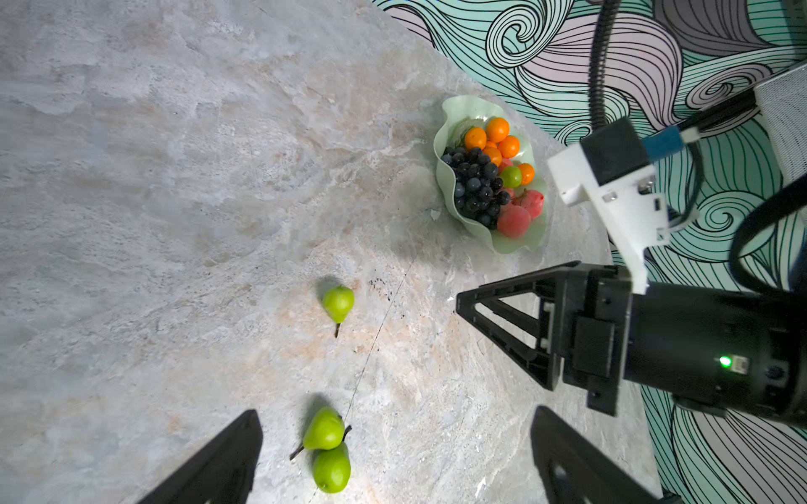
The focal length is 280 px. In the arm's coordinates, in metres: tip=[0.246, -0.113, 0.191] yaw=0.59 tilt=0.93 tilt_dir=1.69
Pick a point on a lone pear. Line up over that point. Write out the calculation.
Lone pear: pixel (338, 303)
Going straight down, the gripper lands at: (281, 387)
Offset right in the image ≈ 0.038 m
Offset up in the image ≈ 0.067 m
Image right, in the arm's axes = (cos(yaw), sin(yaw)) = (cos(0.59), sin(0.59)) = (0.831, 0.556)
Image up, in the arm's axes = (-sin(yaw), cos(yaw)) = (-0.556, 0.831)
Move = offset right * image right + offset up * image up = 0.038 * (0.831, 0.556) + 0.067 * (-0.556, 0.831) = (-0.006, 0.077) m
Target = tip + move = (0.246, -0.113) + (-0.006, 0.077) = (0.240, -0.036) m
Distance to move = sqrt((-0.006)^2 + 0.077^2) = 0.077 m
Lined up before the move (within 0.02 m)? 0.077 >= 0.02, so no
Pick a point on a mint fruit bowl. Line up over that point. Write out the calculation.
Mint fruit bowl: pixel (450, 109)
Going straight down, the gripper lands at: (281, 387)
Offset right in the image ≈ 0.169 m
Offset up in the image ≈ 0.320 m
Image right, in the arm's axes = (cos(yaw), sin(yaw)) = (cos(0.59), sin(0.59)) = (0.831, 0.556)
Image up, in the arm's axes = (-sin(yaw), cos(yaw)) = (-0.556, 0.831)
Move = offset right * image right + offset up * image up = 0.169 * (0.831, 0.556) + 0.320 * (-0.556, 0.831) = (-0.037, 0.360) m
Target = tip + move = (0.246, -0.113) + (-0.037, 0.360) = (0.209, 0.247) m
Distance to move = sqrt((-0.037)^2 + 0.360^2) = 0.362 m
Lined up before the move (within 0.02 m)? 0.362 >= 0.02, so no
